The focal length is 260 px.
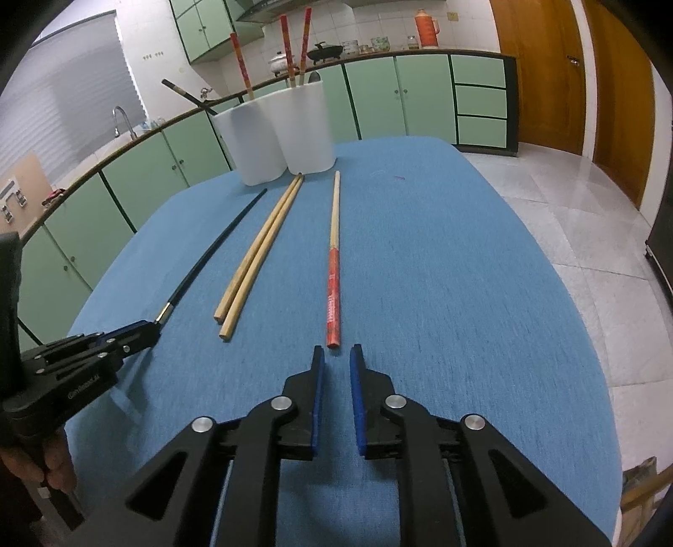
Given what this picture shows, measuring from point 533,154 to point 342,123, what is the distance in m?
1.549

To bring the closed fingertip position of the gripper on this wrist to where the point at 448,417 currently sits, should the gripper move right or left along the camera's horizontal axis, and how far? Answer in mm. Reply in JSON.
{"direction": "right", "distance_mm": 47}

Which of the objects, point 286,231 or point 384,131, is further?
point 384,131

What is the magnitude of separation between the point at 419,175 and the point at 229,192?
10.85 inches

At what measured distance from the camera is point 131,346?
13.9 centimetres

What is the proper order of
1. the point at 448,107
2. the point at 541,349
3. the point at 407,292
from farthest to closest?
1. the point at 448,107
2. the point at 407,292
3. the point at 541,349

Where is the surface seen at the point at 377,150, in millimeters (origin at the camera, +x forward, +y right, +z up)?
(336, 59, 197)

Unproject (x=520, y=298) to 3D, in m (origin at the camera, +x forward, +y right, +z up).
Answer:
(0.123, 0.108, -0.007)

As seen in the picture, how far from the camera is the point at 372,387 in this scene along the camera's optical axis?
0.279ft

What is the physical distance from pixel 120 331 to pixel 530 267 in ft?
0.949

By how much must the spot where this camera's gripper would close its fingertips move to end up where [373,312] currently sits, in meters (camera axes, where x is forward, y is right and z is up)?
(0.013, 0.020, 0.022)

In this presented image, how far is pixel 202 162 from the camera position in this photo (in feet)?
4.819

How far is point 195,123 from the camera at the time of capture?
133.1 cm

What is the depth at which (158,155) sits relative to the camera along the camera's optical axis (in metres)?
1.139

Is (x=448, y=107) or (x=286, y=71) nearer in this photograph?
(x=448, y=107)

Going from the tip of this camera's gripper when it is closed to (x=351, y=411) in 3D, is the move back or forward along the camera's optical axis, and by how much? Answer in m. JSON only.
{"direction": "back", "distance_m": 0.022}

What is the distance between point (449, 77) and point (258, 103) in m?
1.651

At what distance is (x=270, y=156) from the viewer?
0.309 m

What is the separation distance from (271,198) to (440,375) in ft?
0.858

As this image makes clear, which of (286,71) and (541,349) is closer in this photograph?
(541,349)

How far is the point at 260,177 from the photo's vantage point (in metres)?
0.329

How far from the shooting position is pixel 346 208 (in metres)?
0.229

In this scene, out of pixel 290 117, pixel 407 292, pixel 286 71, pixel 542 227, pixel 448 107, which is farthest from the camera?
pixel 286 71

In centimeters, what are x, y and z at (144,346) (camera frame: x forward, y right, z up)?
(15.2, -14.5, -4.6)

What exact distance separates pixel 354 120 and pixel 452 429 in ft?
6.575

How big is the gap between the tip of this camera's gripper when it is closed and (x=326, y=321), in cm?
2.4

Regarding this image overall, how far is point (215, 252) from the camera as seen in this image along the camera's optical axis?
0.763ft
